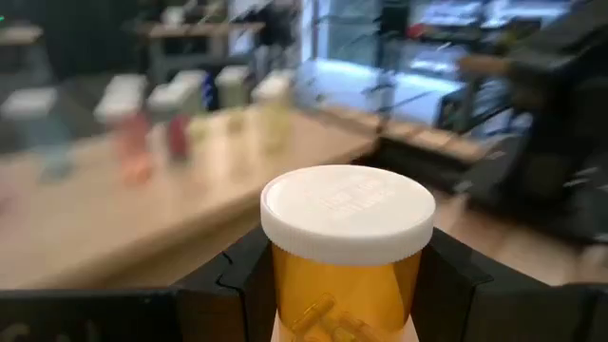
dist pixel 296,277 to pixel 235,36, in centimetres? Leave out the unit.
394.3
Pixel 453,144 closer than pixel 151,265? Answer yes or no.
No
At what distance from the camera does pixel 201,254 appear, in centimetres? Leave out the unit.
22.1
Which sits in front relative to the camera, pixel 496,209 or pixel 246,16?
pixel 496,209
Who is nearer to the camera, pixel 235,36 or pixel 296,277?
pixel 296,277
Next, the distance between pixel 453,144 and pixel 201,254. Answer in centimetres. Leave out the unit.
39.6
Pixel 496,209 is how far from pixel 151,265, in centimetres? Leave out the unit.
29.3
